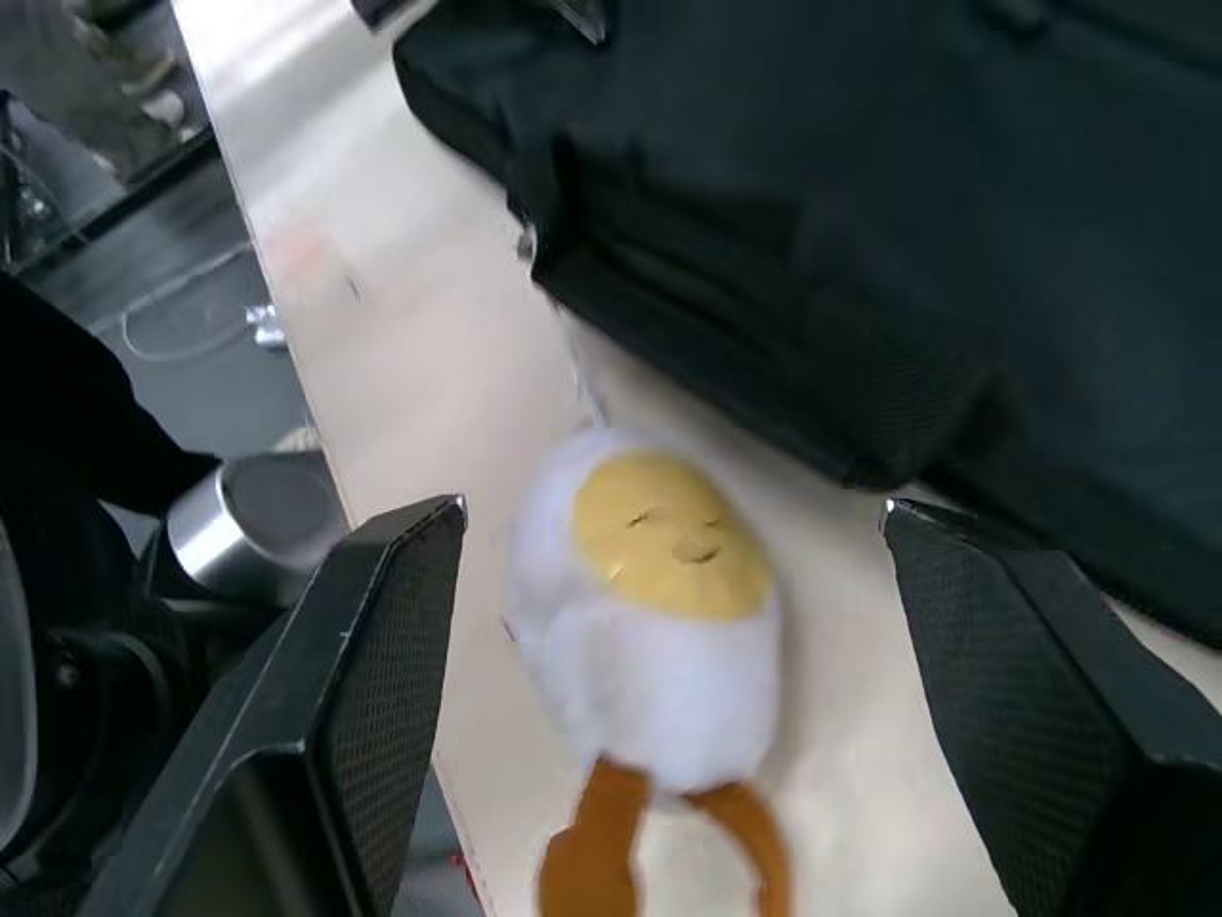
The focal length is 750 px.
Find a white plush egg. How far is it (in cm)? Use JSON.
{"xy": [642, 583], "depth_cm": 13.9}
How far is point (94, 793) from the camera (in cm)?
25.9
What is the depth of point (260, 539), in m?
0.40
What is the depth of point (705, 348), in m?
0.18
